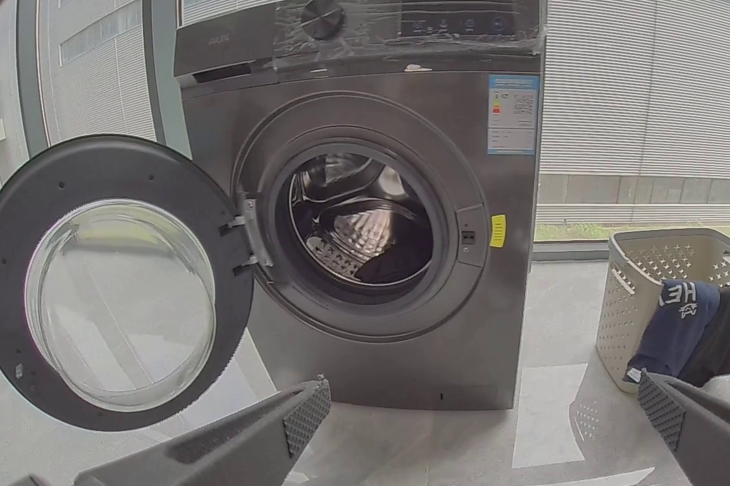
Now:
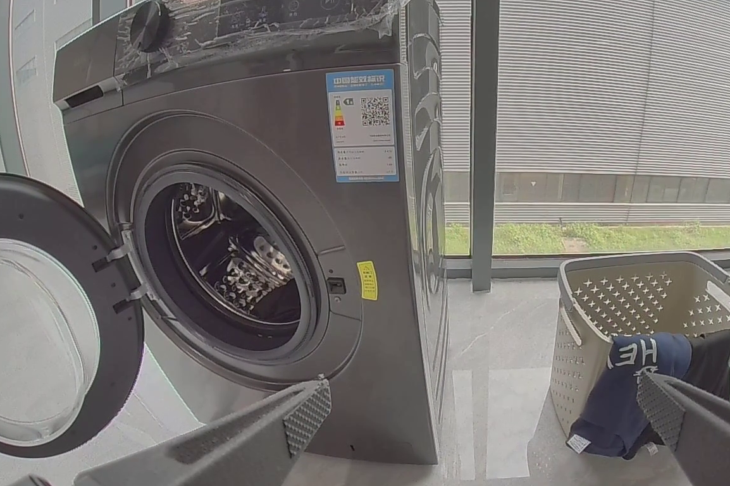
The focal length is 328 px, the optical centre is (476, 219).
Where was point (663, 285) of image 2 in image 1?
[688, 256]
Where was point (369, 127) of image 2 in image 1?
[518, 115]
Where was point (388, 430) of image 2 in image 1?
[479, 374]
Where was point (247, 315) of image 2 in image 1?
[353, 279]
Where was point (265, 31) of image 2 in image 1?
[446, 38]
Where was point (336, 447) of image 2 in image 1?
[422, 400]
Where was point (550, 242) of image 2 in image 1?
[580, 228]
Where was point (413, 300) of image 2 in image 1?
[528, 247]
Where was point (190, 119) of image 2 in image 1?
[355, 99]
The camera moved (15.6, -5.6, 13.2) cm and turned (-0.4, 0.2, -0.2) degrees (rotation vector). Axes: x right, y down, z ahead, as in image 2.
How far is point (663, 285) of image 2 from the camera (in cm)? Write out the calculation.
In image 1: (688, 256)
Lens distortion: too large to triangulate
Depth by eye ~ 71.2 cm
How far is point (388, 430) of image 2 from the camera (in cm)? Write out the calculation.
In image 1: (479, 374)
Lens distortion: too large to triangulate
Depth by eye ~ 50.1 cm
